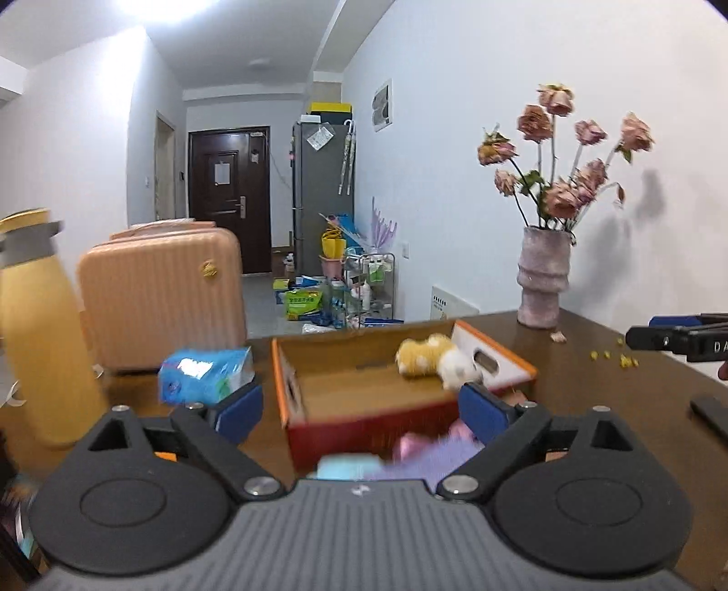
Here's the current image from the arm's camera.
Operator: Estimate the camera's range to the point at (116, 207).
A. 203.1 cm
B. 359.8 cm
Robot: A
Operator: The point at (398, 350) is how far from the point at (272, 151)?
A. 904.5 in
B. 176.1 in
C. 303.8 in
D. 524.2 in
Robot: B
